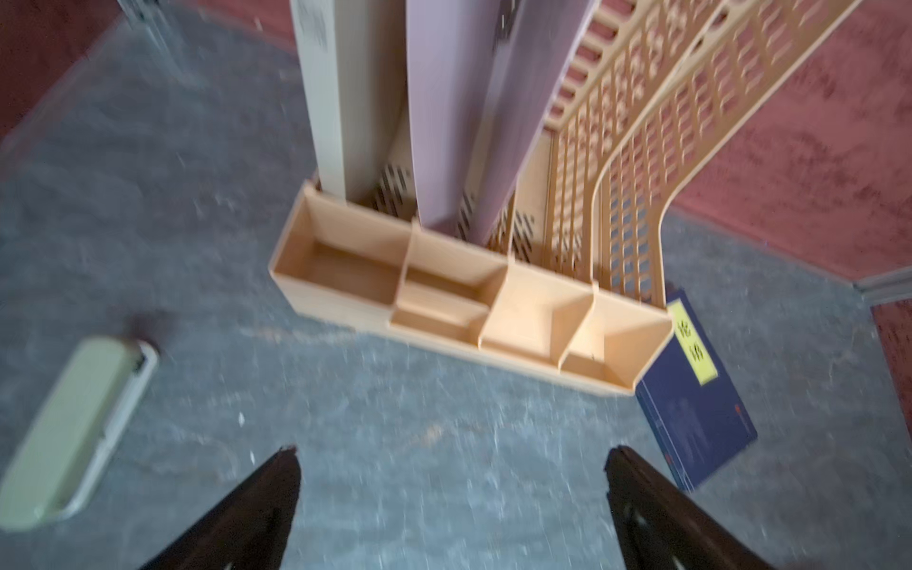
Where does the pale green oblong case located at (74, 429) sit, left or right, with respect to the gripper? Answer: left
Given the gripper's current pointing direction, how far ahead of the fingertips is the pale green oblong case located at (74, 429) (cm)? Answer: 7.5
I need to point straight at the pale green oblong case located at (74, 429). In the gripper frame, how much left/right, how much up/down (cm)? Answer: 23.3 to the left / 7.6 down
